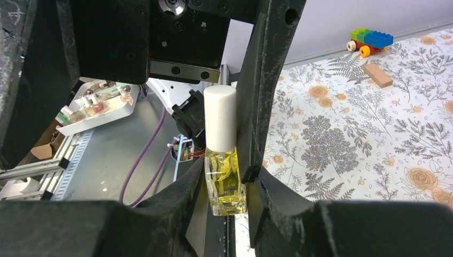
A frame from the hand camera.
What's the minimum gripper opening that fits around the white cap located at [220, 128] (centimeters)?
1.5 cm
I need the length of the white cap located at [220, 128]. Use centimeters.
3.2 cm
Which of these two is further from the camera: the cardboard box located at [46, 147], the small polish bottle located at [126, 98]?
the cardboard box
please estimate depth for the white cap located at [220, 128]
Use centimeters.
11.0 cm
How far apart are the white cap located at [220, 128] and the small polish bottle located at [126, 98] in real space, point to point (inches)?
28.3 in
